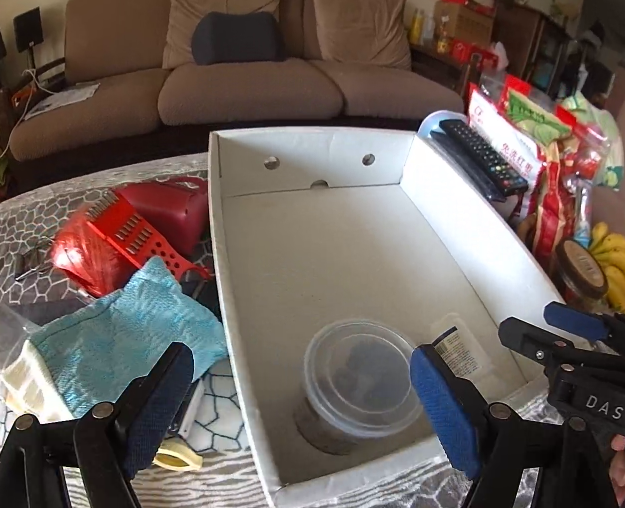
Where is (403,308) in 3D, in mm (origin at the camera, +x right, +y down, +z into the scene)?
(101, 60, 329)

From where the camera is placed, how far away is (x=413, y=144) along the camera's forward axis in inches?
17.43

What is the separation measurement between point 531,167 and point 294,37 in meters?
1.307

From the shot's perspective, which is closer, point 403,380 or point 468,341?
point 403,380

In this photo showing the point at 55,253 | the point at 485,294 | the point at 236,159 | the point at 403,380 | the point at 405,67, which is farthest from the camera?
the point at 405,67

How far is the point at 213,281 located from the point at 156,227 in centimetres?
8.7

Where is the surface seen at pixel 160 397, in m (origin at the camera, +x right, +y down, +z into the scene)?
(-0.044, 0.042, 0.075)

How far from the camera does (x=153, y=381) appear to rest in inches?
3.05

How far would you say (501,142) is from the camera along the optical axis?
1.312 feet

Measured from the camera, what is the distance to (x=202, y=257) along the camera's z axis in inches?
13.78

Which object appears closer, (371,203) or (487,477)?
(487,477)

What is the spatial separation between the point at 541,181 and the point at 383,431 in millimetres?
403

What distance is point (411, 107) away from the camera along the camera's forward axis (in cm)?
108.6

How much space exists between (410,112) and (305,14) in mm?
738

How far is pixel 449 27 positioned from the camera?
4.660 feet

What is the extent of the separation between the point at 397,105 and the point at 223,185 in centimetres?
93.0

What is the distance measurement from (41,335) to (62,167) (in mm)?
944

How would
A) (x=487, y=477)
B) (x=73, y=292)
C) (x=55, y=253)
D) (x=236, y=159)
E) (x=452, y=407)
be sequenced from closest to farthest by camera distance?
(x=487, y=477)
(x=452, y=407)
(x=55, y=253)
(x=73, y=292)
(x=236, y=159)

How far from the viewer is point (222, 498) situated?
0.178 m

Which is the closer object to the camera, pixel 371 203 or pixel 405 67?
pixel 371 203

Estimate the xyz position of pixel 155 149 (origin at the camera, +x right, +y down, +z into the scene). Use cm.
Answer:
(-51.0, -34.7, 87.4)

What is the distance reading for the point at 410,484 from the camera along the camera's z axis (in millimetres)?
200

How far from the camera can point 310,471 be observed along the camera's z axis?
20.2 centimetres
